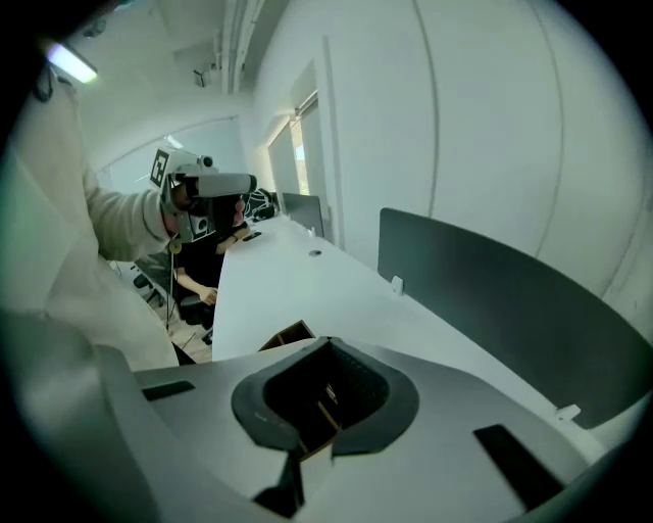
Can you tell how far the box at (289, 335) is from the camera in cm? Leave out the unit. 27.5
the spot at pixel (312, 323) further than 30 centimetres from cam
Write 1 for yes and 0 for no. 1
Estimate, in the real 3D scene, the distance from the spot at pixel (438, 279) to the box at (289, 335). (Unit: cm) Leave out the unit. 36.2
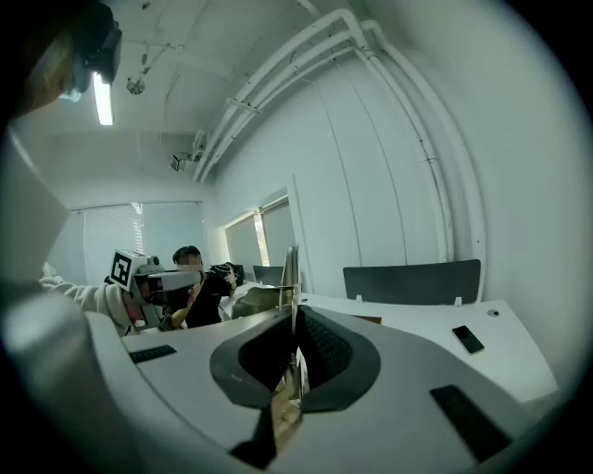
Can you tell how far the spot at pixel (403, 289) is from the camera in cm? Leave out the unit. 65.9
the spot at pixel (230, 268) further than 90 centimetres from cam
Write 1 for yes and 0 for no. 1
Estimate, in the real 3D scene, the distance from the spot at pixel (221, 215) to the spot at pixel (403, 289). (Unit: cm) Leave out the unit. 291.8
